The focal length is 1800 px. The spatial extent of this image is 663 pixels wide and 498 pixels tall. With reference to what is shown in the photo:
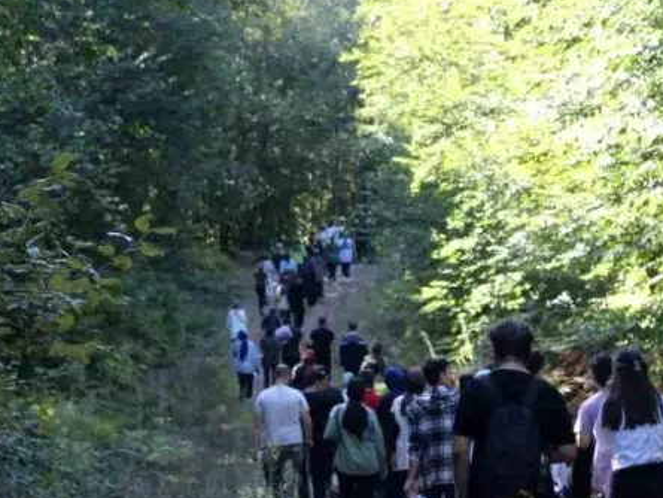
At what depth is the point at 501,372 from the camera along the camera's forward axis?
382 inches

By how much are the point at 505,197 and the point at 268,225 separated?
125ft

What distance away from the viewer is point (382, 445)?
18741 millimetres

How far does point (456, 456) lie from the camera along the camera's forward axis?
980 cm

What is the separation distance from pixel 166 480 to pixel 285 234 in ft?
143

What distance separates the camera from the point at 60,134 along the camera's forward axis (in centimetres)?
2199

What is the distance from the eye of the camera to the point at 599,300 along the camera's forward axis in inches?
990

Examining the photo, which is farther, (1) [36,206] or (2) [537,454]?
(2) [537,454]

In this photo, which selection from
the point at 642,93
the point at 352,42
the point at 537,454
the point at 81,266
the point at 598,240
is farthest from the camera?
the point at 352,42

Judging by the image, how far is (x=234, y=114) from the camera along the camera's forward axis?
54.1 m

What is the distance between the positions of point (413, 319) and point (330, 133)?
81.4 ft

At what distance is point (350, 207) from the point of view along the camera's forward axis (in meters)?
73.7

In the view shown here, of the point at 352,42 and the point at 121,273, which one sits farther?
the point at 352,42

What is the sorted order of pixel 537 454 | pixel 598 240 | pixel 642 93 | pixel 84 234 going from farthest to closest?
pixel 84 234, pixel 598 240, pixel 642 93, pixel 537 454

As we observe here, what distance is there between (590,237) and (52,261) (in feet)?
55.4

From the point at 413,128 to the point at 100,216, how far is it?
1135 cm

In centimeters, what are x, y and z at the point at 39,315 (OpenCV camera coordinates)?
(-107, 24, 658)

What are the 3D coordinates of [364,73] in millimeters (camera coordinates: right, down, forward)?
(789, -4224, 43527)

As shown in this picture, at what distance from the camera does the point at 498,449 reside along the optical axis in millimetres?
9619

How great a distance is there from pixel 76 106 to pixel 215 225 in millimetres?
32388

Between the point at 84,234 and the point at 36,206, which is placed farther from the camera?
the point at 84,234

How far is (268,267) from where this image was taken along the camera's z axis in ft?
174

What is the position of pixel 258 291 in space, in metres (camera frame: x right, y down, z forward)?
(-1.92, 1.12, 47.16)
